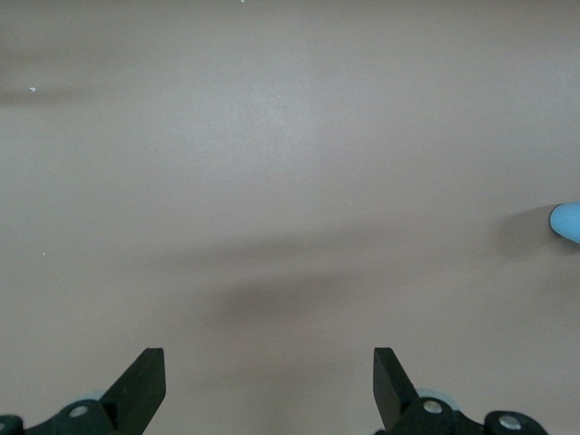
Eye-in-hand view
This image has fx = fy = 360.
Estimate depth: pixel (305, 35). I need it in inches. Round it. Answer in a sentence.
It's 21in away.

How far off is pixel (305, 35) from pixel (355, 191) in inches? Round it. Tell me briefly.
About 10in apart.

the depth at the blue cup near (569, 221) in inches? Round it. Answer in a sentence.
The depth is 22in.

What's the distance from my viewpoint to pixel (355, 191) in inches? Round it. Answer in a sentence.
It's about 22in away.

